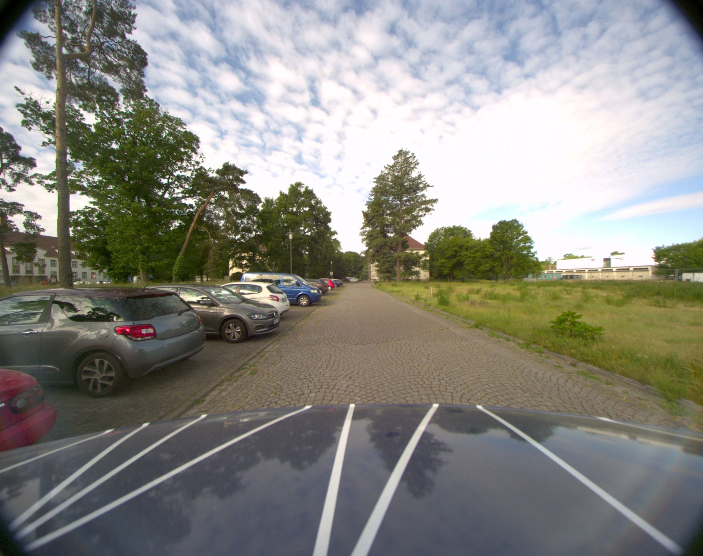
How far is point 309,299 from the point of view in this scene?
1439cm

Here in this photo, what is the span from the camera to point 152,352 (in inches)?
141

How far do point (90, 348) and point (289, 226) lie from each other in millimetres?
68677

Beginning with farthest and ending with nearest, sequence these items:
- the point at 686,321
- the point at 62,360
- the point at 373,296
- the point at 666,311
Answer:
the point at 373,296
the point at 666,311
the point at 686,321
the point at 62,360

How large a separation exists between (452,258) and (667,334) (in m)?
55.4

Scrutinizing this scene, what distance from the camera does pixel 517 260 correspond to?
130ft

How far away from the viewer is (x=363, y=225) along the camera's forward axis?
201 feet

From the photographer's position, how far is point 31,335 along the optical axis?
3237mm

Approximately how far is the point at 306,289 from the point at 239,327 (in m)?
8.09

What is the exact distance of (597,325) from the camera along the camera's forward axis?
7.75 m

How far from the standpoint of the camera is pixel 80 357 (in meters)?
3.17

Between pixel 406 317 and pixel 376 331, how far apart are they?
325cm

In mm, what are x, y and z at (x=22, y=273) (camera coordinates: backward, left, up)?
(-71020, 95186, 1997)

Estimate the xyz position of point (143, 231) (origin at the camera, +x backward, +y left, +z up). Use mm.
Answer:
(-36581, 31073, 7262)

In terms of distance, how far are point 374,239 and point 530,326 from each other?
49010 millimetres

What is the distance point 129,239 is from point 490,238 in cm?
5587

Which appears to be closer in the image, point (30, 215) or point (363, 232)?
point (30, 215)

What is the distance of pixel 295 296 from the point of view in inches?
560

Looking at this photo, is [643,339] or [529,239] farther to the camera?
[529,239]

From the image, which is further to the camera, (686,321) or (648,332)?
(686,321)

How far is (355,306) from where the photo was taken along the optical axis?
14.7m

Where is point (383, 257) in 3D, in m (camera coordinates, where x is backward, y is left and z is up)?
(-55.50, -6.81, 5.19)

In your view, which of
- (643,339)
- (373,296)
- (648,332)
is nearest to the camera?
(643,339)
